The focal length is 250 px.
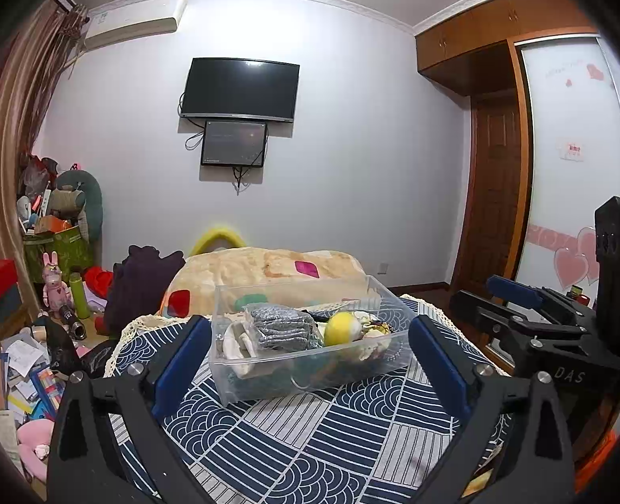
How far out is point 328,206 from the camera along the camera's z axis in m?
1.709

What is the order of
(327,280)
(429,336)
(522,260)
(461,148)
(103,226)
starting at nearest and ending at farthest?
(429,336) < (327,280) < (522,260) < (103,226) < (461,148)

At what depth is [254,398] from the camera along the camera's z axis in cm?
23.6

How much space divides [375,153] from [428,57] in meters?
1.074

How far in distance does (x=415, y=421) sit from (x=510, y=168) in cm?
218.1

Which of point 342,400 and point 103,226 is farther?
point 103,226

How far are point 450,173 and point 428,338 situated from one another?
93.77 inches

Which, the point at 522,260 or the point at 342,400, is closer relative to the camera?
the point at 342,400

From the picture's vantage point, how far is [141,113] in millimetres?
1135

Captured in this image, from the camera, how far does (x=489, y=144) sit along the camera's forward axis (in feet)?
5.368

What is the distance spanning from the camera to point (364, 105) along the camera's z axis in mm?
1553

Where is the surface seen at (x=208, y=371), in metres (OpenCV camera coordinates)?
(-0.132, 0.155, 0.271)

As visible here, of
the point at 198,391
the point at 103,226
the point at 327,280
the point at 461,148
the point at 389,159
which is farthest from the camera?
the point at 461,148

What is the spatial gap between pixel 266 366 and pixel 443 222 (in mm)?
2311

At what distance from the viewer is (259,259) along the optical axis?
2.818 ft

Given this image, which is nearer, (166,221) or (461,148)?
(166,221)

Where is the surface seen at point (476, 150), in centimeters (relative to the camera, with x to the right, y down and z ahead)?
(158.9, -95.9, 179.8)

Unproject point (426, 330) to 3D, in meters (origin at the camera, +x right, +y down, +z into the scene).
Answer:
(0.050, 0.034, 0.094)

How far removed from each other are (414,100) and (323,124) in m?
0.893

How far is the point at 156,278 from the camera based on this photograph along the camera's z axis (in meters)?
0.674

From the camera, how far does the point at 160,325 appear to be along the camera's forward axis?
14.27 inches

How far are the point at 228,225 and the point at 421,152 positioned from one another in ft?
5.367

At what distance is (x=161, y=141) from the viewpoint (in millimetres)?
1249
